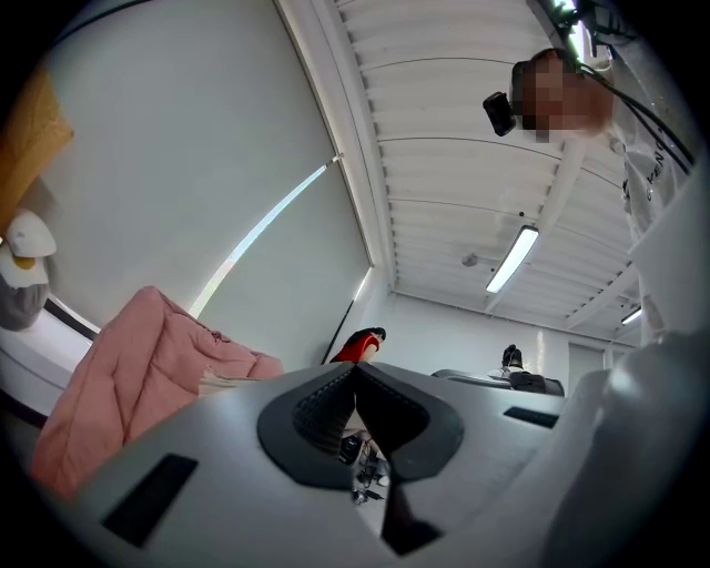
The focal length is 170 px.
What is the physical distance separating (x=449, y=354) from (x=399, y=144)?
3.160 meters

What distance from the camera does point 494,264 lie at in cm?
201.3

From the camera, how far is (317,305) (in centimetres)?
169.9

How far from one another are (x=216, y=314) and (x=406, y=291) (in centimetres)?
321.8

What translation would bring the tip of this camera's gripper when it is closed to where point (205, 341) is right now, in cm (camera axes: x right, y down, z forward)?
(-51.6, 14.5, 34.2)

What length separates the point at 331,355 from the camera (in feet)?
6.863

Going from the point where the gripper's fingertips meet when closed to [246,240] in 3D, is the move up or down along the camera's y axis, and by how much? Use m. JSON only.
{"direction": "up", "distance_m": 0.314}

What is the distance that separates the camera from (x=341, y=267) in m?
1.951

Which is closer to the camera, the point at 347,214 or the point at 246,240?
the point at 246,240

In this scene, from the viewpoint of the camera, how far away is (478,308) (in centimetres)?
277.3

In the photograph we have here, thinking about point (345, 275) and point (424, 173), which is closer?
point (424, 173)

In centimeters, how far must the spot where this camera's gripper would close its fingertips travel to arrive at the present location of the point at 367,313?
242.3

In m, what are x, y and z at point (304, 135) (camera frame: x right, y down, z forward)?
(-0.373, -1.136, 1.012)

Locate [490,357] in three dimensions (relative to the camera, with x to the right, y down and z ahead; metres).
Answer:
(2.457, 1.326, 2.359)

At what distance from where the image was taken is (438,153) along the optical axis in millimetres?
1287

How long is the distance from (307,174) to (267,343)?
1365 mm

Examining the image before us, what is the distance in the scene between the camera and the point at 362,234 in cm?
224.9

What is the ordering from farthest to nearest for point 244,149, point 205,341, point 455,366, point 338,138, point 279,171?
point 455,366
point 338,138
point 279,171
point 244,149
point 205,341

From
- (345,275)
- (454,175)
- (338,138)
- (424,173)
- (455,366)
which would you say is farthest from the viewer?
(455,366)

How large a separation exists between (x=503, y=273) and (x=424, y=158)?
1.623 m

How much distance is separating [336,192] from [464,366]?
127.95 inches

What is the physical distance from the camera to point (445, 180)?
4.852ft

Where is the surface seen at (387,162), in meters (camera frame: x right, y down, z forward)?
(0.379, -1.339, 1.594)

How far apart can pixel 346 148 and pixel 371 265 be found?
5.859 feet

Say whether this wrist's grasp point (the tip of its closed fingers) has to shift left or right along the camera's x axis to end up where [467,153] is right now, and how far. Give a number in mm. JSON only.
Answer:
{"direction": "right", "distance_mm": 1061}

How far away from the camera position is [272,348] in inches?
48.53

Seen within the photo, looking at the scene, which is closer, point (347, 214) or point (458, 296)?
point (347, 214)
